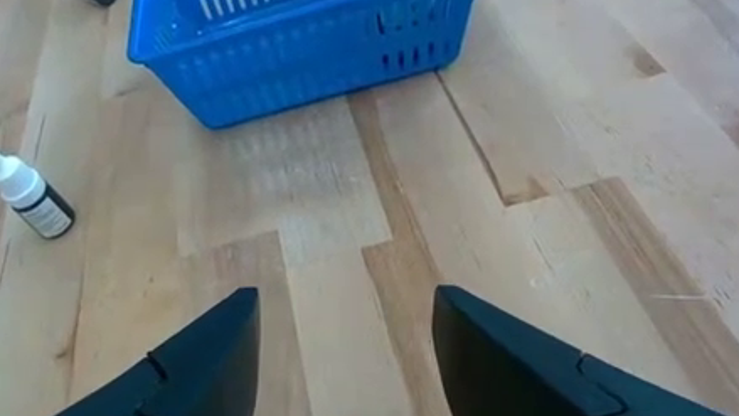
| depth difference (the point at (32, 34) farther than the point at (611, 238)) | 15 cm |
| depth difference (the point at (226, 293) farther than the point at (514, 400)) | 13 cm |
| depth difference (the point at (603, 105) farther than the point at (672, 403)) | 18 cm |
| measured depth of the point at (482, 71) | 26 cm |
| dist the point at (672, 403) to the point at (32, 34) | 41 cm |
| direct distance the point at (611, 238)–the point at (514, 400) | 14 cm |
